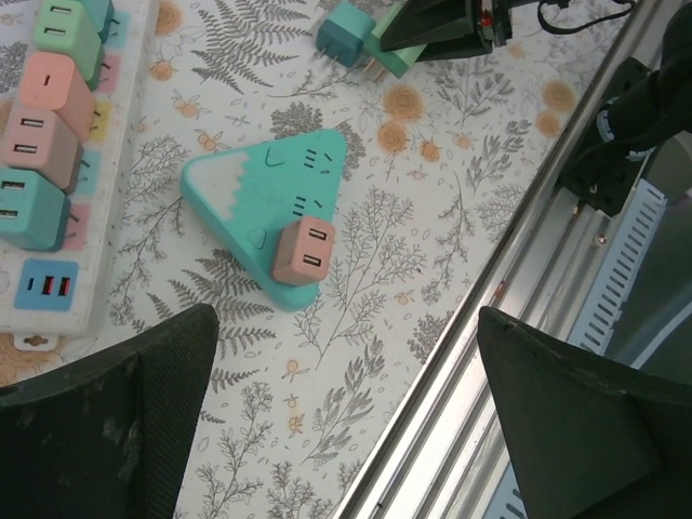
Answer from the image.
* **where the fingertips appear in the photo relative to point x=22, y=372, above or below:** above
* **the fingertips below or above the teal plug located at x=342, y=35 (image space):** below
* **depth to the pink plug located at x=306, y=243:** 27.1 centimeters
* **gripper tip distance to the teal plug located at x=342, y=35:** 32.5 centimeters
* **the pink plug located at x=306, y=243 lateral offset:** left: 2.5 centimeters
